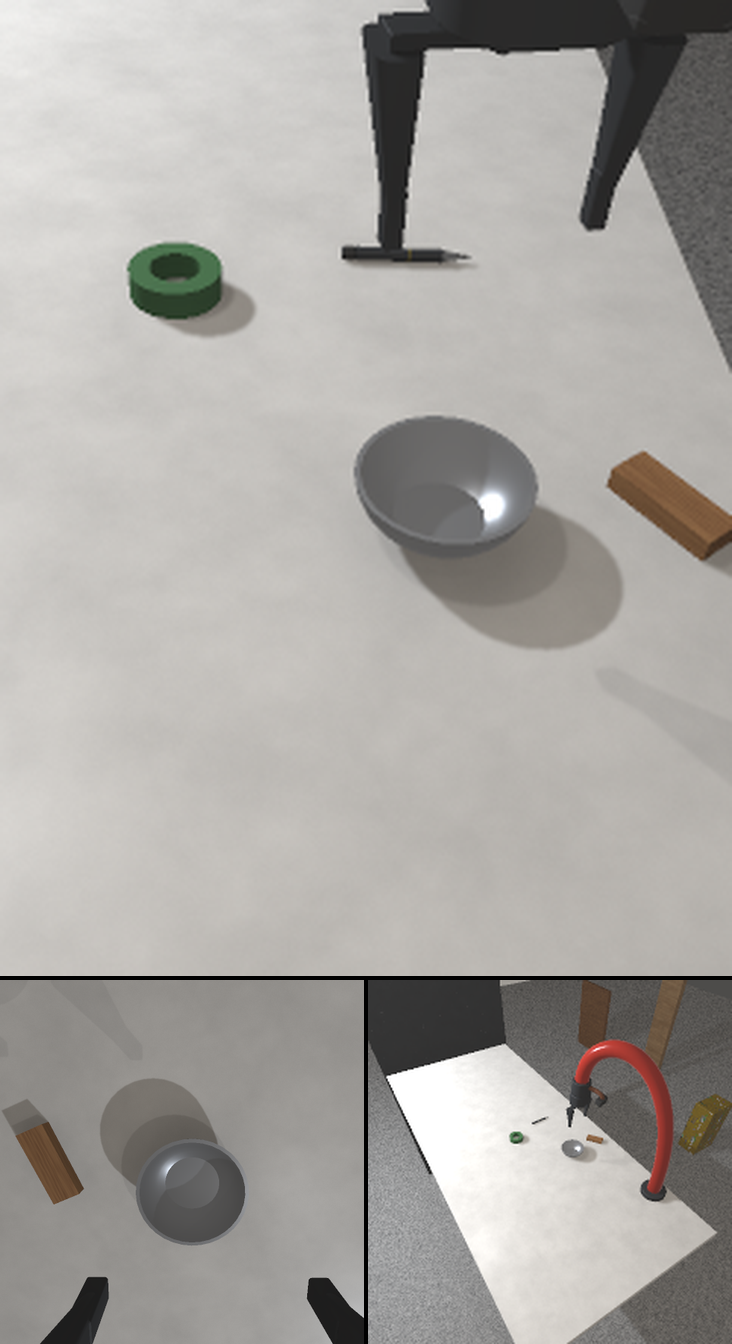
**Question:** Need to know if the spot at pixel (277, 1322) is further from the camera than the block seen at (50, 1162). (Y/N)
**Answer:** Y

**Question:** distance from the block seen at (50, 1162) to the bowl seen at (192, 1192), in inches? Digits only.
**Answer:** 4.9

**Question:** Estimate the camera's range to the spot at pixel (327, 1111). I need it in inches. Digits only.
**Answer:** 11.5

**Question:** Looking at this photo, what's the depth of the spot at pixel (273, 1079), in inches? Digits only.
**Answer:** 11.3

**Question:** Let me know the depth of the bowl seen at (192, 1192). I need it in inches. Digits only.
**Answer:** 12.2

